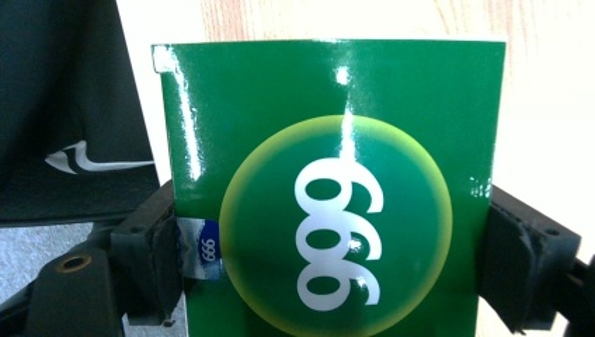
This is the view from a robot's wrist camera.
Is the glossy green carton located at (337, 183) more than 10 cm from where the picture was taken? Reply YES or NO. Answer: NO
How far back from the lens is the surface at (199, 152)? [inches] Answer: Estimated at 2.6 in.
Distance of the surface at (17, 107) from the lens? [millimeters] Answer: Roughly 164 mm.
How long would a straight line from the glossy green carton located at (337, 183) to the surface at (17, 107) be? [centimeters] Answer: That's roughly 19.2 cm.
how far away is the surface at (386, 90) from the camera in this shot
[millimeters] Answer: Maybe 62 mm.
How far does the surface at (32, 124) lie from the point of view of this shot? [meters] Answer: Around 0.177 m.
